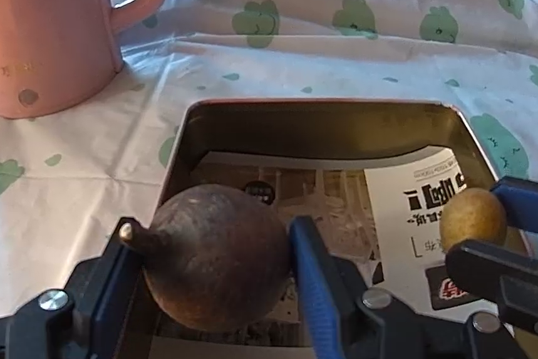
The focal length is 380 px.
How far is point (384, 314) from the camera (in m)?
0.070
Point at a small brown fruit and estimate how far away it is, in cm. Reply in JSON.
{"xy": [213, 250], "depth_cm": 10.0}
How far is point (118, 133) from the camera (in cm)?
26.2
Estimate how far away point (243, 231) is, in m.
0.103
